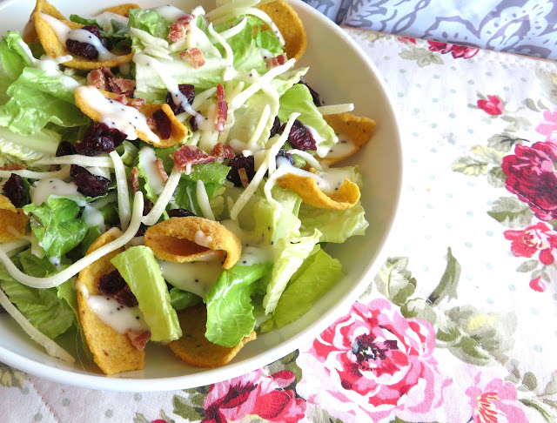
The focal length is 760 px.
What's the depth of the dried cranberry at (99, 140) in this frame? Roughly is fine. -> 27 centimetres
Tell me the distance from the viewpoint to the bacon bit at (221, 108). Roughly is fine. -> 29 centimetres
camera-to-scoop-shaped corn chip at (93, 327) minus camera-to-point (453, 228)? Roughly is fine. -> -9 centimetres
